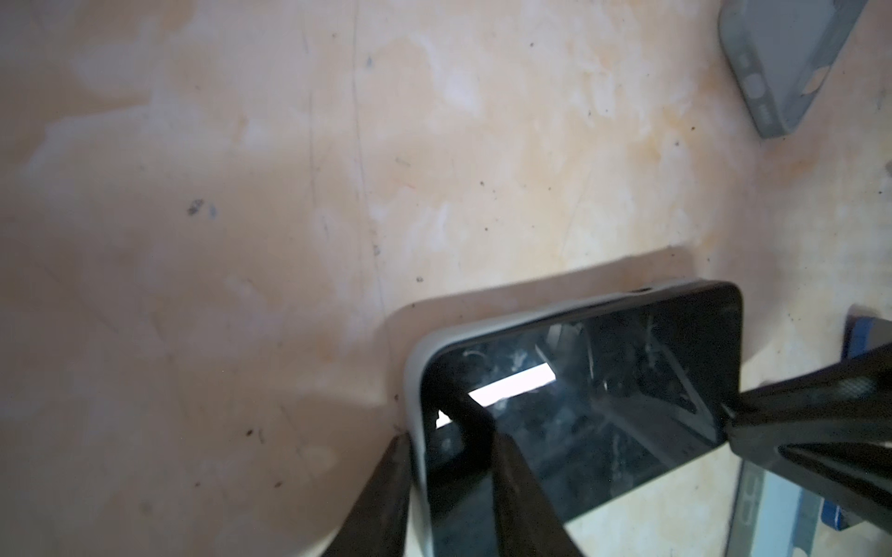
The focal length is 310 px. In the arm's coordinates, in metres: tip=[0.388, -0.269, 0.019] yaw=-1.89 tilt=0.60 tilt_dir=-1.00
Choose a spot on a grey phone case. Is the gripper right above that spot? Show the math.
Grey phone case: pixel (414, 381)
Where the gripper would land: (450, 456)
Error right in the picture ~ -0.011 m
Error up in the picture ~ 0.024 m
Picture right, in the arm's axes = (cos(yaw), sin(yaw)) = (cos(-1.89), sin(-1.89)) = (-0.314, -0.949)
Picture up, in the arm's axes = (-sin(yaw), cos(yaw)) = (0.949, -0.314)
Move = error right * picture right + error up * picture up = -0.011 * (-0.314, -0.949) + 0.024 * (0.949, -0.314) = (0.026, 0.003) m
Goal = tip + move = (0.388, -0.269) + (0.026, 0.003) = (0.414, -0.266) m
Length of the move = sqrt(0.026**2 + 0.003**2) = 0.026 m
Lined up (within 0.02 m)? 0.026 >= 0.02, so no
